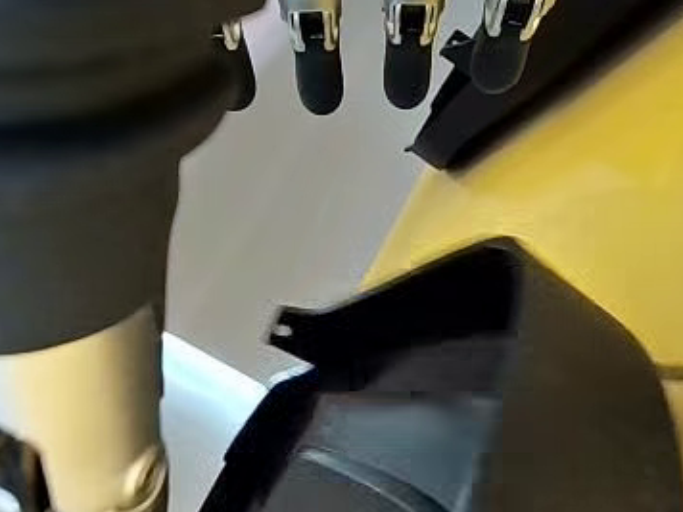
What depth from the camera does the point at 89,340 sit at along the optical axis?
0.070 m

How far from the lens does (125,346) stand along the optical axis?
0.073 metres

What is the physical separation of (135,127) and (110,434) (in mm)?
42

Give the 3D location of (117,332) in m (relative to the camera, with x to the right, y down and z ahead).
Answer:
(-0.025, 0.008, 0.071)

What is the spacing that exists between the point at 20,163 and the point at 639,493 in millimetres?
93

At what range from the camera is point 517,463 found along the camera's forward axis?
80mm

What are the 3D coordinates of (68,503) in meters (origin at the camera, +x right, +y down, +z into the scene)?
(-0.035, 0.031, 0.084)

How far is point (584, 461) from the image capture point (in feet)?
0.287

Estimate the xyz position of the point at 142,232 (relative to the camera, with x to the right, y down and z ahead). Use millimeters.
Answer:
(-21, -3, 65)

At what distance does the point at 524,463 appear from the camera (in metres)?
0.081

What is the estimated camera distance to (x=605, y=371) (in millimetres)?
100

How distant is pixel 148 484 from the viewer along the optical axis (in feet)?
0.289

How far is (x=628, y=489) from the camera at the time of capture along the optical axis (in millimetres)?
91

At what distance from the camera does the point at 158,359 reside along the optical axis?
8.0 centimetres

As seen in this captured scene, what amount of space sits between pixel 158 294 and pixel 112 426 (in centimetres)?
1.9
